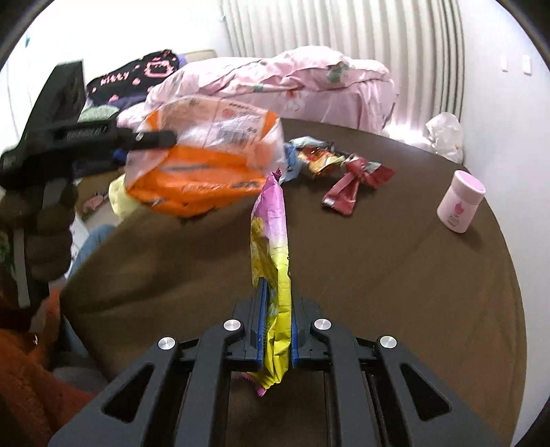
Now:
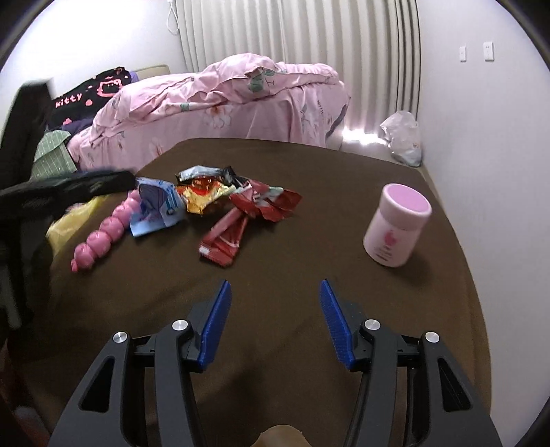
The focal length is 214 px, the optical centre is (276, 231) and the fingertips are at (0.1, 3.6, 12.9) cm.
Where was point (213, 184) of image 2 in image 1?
[321, 154]
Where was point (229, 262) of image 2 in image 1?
[349, 213]
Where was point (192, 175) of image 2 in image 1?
[303, 143]
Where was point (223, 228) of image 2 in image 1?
[343, 186]
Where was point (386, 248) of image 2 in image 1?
[456, 216]
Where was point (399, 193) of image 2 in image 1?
[466, 176]
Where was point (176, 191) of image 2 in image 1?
[295, 152]
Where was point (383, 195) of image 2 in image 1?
[455, 176]
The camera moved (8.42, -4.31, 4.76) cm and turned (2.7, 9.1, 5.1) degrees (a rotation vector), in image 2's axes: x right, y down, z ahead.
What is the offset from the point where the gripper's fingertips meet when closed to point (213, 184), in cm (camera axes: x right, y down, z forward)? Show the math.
In image 1: (321, 154)
Lens distortion: too large to triangulate
Estimated depth ≈ 24.3 cm
Right of the camera ≈ -7.5 cm
Down from the camera ≈ -5.6 cm
From the fingertips = (right, down, depth) - fingertips = (-7.5, -5.6, 24.3) - (0.1, 3.6, 12.9) = (-7.6, -9.2, 11.4) cm
Between the fingers? no
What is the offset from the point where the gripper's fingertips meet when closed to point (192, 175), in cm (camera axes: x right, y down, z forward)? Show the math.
In image 1: (303, 143)
Lens distortion: too large to triangulate
Estimated depth ≈ 23.9 cm
Right of the camera ≈ -10.2 cm
Down from the camera ≈ -6.8 cm
From the fingertips = (right, down, depth) - fingertips = (-10.2, -6.8, 23.9) - (0.1, 3.6, 12.9) = (-10.3, -10.4, 11.0) cm
Between the fingers? no
